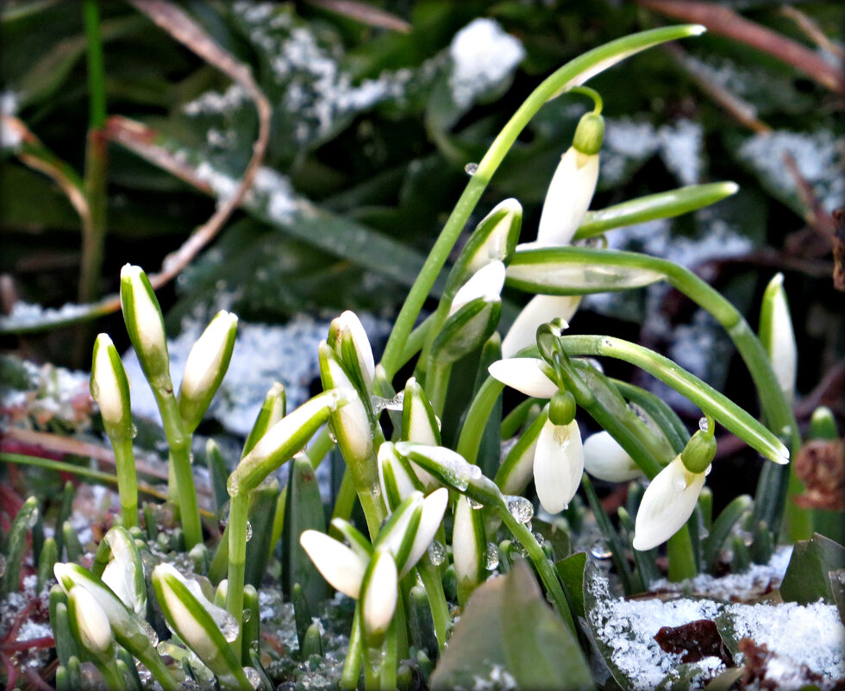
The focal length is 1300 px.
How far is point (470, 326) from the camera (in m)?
0.245
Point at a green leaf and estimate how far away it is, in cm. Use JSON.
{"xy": [538, 638], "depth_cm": 20.4}
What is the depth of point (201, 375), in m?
0.249
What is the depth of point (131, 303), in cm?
24.2
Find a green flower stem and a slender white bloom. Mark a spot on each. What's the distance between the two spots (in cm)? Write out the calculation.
Green flower stem: at (490, 167), depth ≈ 25.6 cm
Slender white bloom: at (779, 335), depth ≈ 28.7 cm
Gap in the image plane ≈ 7.3 cm
Depth gap = 28.7 − 25.6 = 3.1 cm
Distance = √(gap in the image plane² + depth gap²) = √(7.3² + 3.1²) = 7.9 cm
